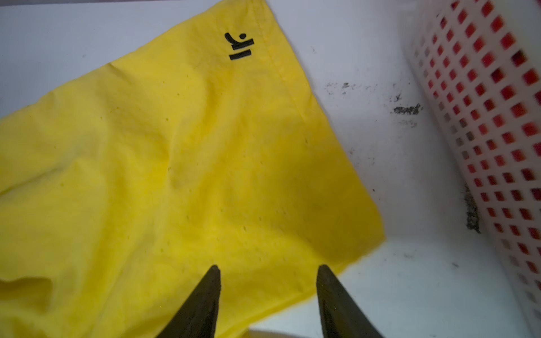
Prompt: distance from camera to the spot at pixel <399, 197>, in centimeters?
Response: Looks like 16.7 cm.

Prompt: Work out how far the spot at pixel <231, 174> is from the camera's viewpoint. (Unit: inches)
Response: It's 6.9 in away.

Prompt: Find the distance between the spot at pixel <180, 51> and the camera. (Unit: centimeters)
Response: Its depth is about 21.3 cm.

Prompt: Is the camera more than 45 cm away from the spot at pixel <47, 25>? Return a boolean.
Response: false

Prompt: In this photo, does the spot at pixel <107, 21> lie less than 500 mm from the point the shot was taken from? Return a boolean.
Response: true

